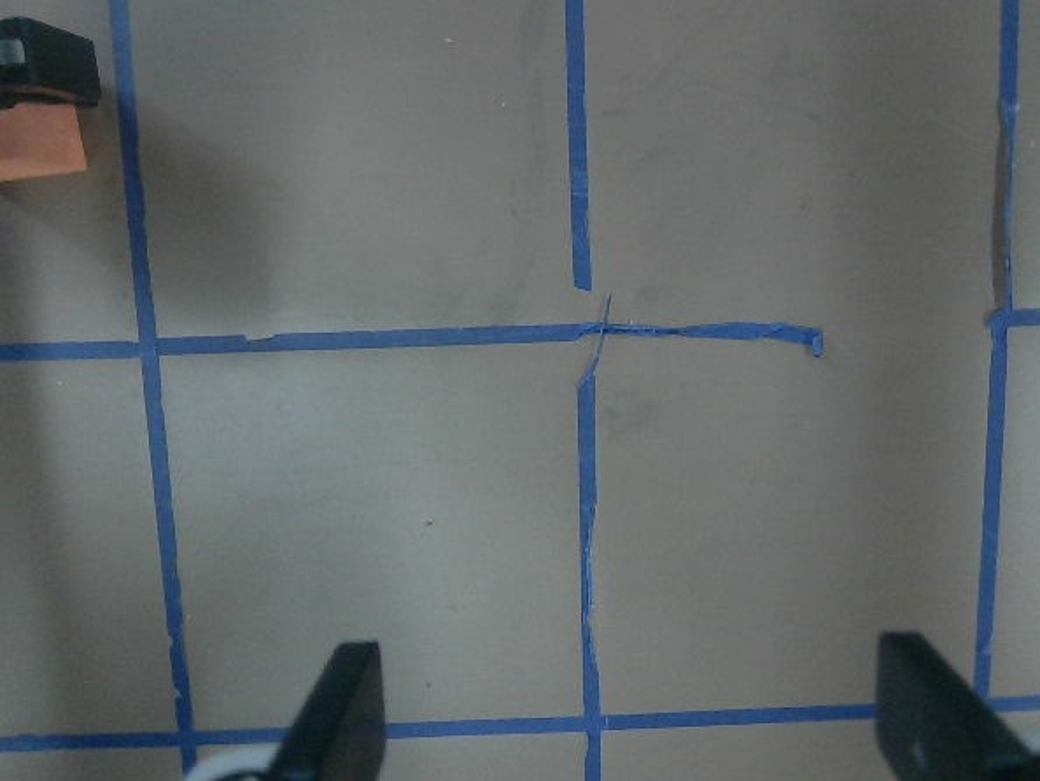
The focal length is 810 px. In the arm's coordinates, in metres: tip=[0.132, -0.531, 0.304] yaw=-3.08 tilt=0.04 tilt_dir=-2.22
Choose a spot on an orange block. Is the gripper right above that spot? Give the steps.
Orange block: at (41, 137)
Where the gripper would land: (574, 427)
Gap right in the picture ≈ -0.278 m
Gap up in the picture ≈ 0.163 m
Picture right, in the arm's axes = (cos(yaw), sin(yaw)) = (cos(-3.08), sin(-3.08)) = (-0.998, -0.062)
Picture up, in the arm's axes = (-sin(yaw), cos(yaw)) = (0.062, -0.998)
Move = gap right * picture right + gap up * picture up = -0.278 * (-0.998, -0.062) + 0.163 * (0.062, -0.998) = (0.288, -0.145) m
New position = tip + move = (0.132, -0.531) + (0.288, -0.145) = (0.420, -0.676) m
Length of the move = sqrt(0.288^2 + (-0.145)^2) = 0.322 m
Lined up (within 0.02 m)? 0.322 >= 0.02, so no
